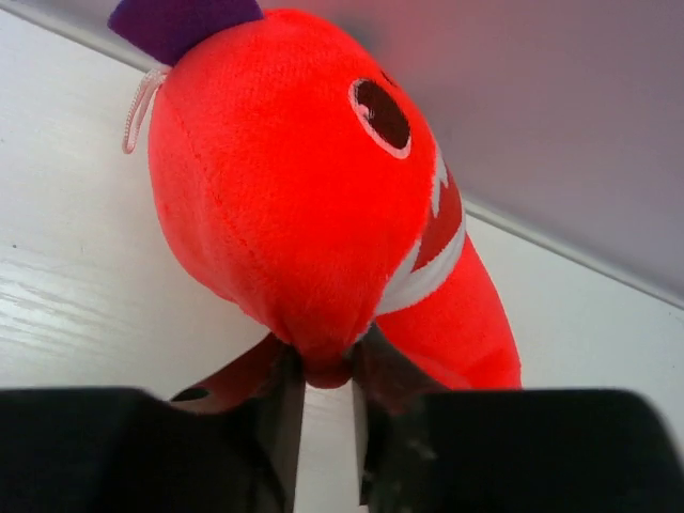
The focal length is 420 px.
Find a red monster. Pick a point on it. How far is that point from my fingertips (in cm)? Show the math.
Where the fingertips would meet: at (329, 314), depth ≈ 14.9 cm
Red monster: at (307, 198), depth ≈ 9.5 cm
Forward = object depth - fingertip depth = 9.5 - 14.9 = -5.4 cm
Right of the fingertips ≈ -0.3 cm
Down from the fingertips ≈ -3.3 cm
Distance = √(forward² + right² + down²) = √((-5.4)² + (-0.3)² + (-3.3)²) = 6.3 cm
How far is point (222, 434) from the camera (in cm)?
5.7
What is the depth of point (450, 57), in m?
0.145
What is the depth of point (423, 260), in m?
0.114
